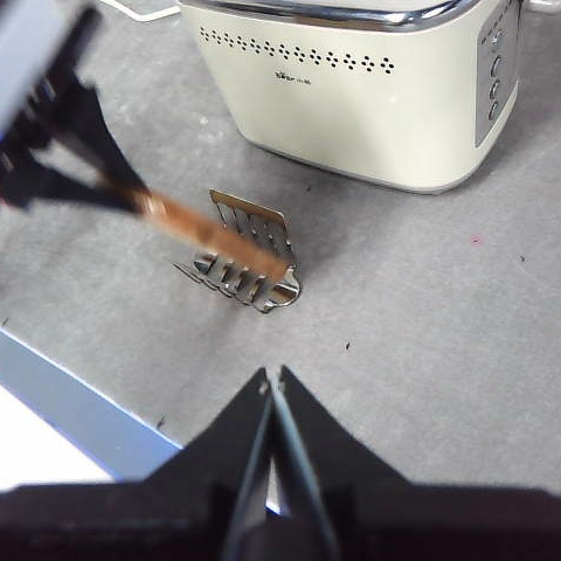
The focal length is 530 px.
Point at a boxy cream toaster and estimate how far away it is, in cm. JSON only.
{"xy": [358, 99], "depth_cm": 37.7}
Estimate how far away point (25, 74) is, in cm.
23.8
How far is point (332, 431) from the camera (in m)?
0.095
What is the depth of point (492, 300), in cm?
39.3
